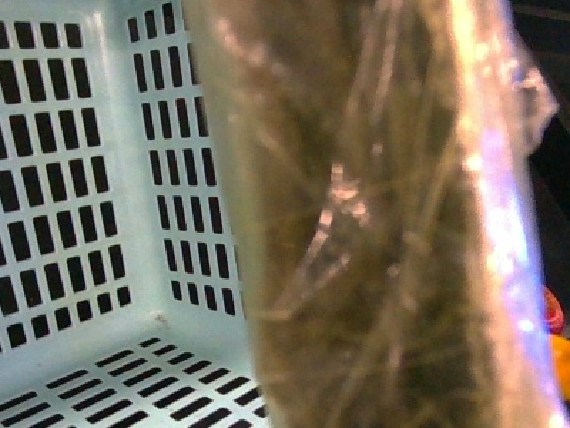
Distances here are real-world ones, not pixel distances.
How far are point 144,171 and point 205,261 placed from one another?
67 millimetres

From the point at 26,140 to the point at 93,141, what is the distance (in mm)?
39

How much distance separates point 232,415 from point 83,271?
0.415 feet

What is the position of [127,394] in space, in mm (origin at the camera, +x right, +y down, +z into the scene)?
(-84, 96, 296)

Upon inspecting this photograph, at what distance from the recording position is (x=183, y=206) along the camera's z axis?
1.111 ft

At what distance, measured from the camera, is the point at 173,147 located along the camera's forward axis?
33.2 centimetres

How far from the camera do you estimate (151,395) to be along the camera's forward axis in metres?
0.307

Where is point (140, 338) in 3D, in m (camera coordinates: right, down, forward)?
(-0.093, 0.080, 0.362)

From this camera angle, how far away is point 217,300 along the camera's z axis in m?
0.335

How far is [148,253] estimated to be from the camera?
36.8cm

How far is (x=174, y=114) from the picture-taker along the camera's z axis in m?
0.324

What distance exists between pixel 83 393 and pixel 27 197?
11.1 centimetres

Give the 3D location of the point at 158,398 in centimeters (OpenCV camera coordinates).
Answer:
(-6.6, 9.6, 29.1)

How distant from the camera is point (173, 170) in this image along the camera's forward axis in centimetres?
33.7

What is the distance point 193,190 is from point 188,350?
0.096m

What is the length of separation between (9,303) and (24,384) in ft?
0.160

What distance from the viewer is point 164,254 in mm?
361

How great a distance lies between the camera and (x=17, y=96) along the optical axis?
0.313 meters
